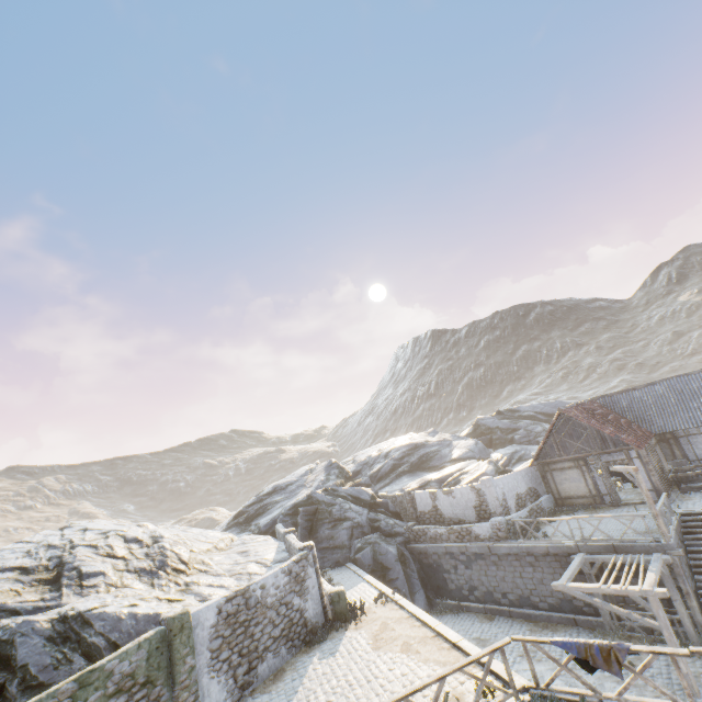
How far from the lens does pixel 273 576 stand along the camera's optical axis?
1362cm

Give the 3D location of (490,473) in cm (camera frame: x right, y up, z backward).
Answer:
(1033, -903, -2592)

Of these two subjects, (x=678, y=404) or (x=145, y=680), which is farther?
(x=678, y=404)

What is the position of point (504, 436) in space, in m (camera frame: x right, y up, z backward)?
(17.40, -9.66, -39.91)

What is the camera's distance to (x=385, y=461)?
35.8m

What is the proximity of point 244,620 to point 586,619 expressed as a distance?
48.7 feet

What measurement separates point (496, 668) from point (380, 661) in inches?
150

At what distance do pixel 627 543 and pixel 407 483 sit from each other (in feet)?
57.8

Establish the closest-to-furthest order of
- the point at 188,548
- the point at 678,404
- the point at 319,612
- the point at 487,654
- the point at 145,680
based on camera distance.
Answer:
the point at 487,654 → the point at 145,680 → the point at 319,612 → the point at 188,548 → the point at 678,404

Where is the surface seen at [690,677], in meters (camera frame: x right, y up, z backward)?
(10.76, -10.34, -11.12)

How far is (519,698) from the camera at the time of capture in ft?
26.9

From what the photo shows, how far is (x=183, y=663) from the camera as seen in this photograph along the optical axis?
33.8 feet

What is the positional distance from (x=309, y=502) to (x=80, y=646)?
53.4ft

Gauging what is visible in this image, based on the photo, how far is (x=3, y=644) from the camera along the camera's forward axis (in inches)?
431

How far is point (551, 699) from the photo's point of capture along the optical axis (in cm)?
790

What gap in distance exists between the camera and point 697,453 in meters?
21.7

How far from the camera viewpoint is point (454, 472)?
99.9 feet

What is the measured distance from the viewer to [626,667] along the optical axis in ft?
24.4

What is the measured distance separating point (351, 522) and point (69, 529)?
1689 centimetres

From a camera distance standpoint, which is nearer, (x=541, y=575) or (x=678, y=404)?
(x=541, y=575)

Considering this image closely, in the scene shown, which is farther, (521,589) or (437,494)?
(437,494)

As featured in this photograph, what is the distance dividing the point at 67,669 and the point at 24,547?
11.5 m

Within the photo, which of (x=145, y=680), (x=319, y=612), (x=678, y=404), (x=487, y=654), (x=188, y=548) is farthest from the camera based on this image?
(x=678, y=404)
